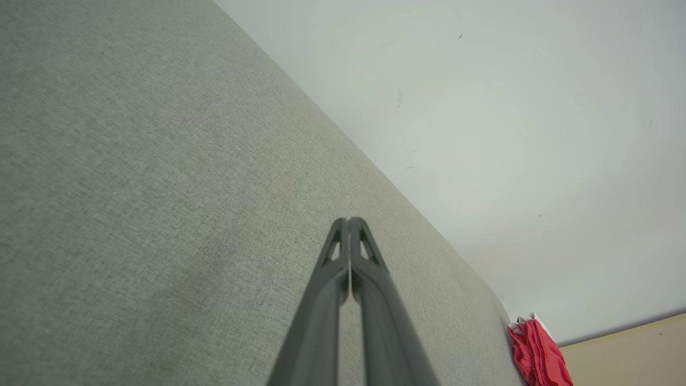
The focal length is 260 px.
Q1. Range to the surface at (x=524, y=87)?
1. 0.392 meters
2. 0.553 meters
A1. 2

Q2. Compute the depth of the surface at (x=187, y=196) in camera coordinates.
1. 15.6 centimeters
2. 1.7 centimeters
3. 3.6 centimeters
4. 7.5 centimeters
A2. 1

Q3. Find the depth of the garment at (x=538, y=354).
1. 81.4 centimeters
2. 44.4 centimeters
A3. 2

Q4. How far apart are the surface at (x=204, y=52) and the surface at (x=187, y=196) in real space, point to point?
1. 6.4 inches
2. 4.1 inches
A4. 1

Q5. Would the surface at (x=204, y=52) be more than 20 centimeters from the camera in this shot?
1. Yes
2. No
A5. 1

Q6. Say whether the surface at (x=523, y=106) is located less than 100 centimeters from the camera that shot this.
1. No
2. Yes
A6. 2

